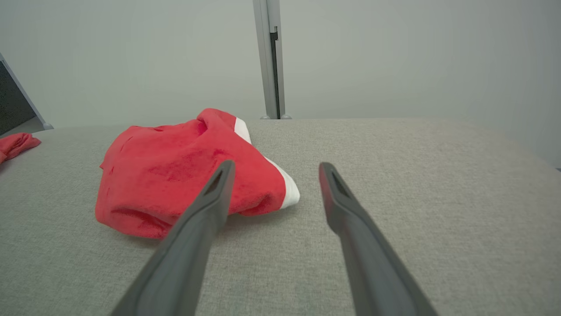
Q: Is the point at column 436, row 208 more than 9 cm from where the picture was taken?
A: Yes.
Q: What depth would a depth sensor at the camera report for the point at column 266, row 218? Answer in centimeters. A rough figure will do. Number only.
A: 21
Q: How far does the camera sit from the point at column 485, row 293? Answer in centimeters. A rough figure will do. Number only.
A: 14
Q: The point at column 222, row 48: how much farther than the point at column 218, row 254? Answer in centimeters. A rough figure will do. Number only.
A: 44
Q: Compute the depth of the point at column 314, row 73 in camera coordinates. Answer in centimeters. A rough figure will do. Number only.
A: 62
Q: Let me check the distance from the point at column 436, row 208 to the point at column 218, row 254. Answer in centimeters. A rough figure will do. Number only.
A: 21
